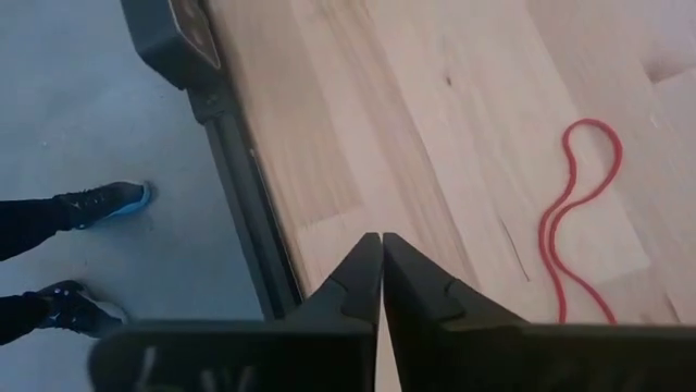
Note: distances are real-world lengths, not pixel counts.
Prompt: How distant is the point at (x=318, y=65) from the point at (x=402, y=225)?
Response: 114 millimetres.

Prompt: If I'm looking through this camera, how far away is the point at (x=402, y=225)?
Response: 210 millimetres.

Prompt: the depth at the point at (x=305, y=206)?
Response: 216 millimetres.

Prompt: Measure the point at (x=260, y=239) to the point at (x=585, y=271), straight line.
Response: 188 millimetres.

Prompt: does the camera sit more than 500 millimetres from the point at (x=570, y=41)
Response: No.

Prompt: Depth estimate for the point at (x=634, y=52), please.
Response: 214 millimetres.

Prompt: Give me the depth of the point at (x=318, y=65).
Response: 227 millimetres.

